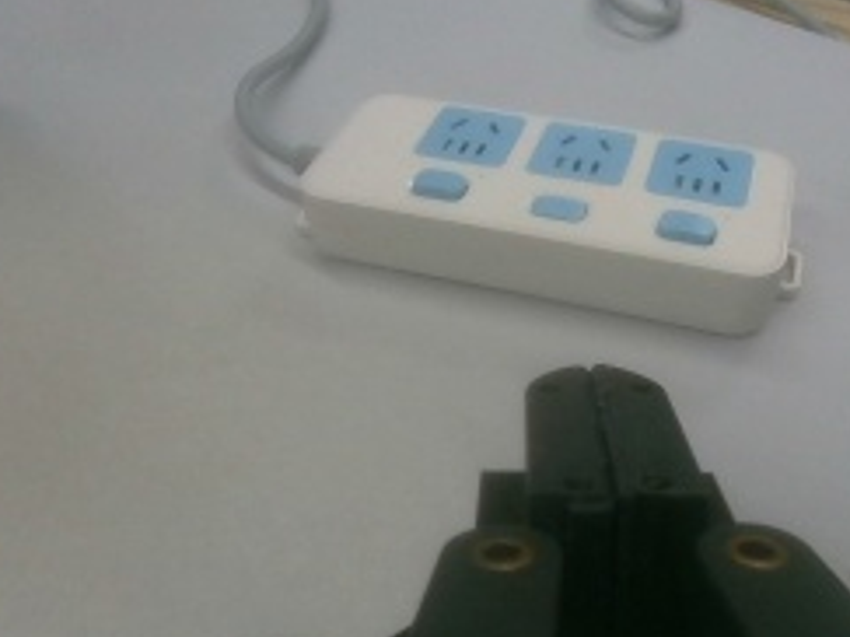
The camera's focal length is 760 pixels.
[request] Report the longest visible dimension of the white power strip seen at <610, 218>. Answer in a sentence.
[reply] The maximum extent of the white power strip seen at <610, 218> is roughly 166 mm.
